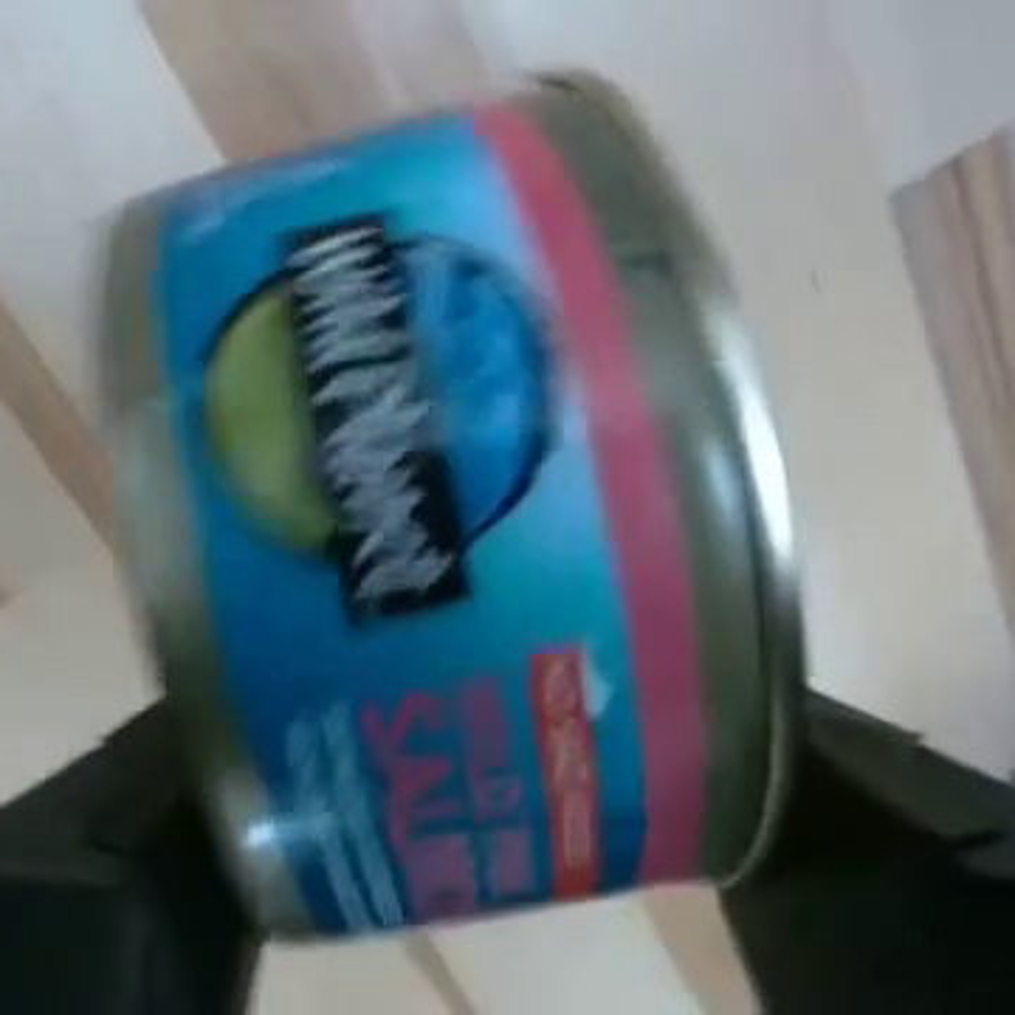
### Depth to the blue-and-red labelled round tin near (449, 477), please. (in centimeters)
6.1 cm

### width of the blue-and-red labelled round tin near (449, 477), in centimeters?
4.5 cm

